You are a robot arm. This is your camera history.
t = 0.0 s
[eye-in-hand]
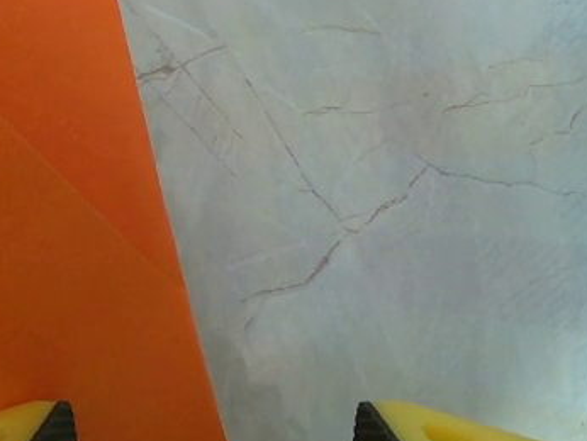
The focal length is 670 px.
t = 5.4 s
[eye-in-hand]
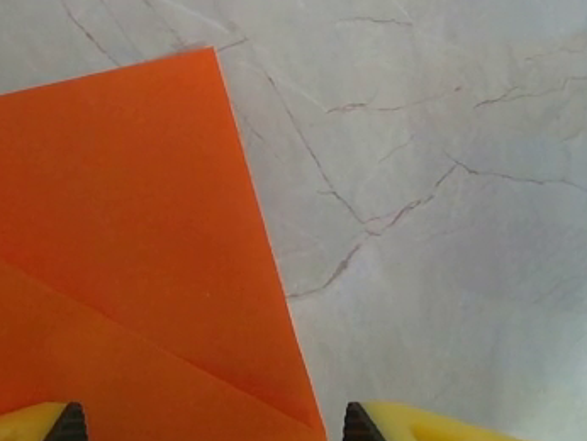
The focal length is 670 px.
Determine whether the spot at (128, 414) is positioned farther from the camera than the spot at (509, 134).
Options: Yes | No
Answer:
No
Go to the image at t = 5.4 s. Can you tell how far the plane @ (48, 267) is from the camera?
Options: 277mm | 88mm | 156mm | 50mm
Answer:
88mm
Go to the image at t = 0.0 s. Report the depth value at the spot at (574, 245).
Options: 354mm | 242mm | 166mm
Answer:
242mm
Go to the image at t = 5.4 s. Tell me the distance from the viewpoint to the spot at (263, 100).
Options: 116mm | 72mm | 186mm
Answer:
116mm
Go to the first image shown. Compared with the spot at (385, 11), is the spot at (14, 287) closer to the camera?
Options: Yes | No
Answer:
Yes
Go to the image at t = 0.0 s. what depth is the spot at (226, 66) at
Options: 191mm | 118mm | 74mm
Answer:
118mm
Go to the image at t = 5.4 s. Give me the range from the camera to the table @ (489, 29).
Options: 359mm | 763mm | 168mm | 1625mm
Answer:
168mm
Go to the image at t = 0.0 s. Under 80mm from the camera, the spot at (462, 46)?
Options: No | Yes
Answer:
No
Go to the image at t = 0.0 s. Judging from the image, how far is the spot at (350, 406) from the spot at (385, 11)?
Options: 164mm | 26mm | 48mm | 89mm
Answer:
89mm
